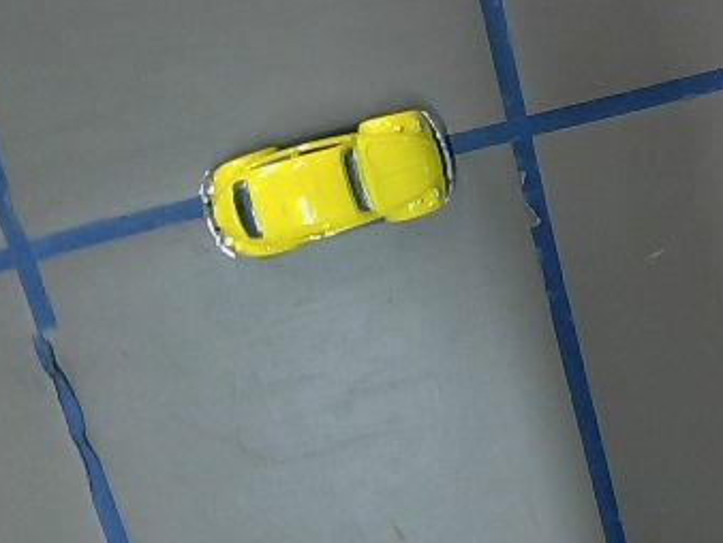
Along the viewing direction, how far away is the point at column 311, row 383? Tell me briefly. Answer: 19.4 inches.
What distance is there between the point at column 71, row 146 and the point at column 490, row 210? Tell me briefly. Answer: It's about 7.7 inches.
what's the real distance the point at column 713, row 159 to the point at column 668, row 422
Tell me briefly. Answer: ~5.2 inches
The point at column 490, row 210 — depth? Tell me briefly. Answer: Around 18.5 inches.
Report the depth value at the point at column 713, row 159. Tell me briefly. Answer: Depth: 17.9 inches.
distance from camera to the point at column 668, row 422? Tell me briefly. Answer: Roughly 18.9 inches from the viewpoint.
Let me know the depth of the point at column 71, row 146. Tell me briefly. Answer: Roughly 19.0 inches.
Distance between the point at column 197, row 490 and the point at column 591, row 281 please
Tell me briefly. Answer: Looks like 8.7 inches.
